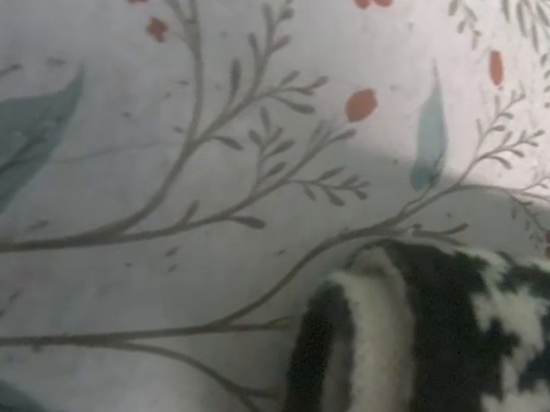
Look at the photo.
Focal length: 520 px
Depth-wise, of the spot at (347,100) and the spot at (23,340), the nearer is the spot at (23,340).
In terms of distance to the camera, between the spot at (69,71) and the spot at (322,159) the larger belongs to the spot at (322,159).
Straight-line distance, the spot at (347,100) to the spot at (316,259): 3.6 cm.
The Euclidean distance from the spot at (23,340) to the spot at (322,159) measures 6.5 cm.
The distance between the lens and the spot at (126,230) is 10.8 cm.
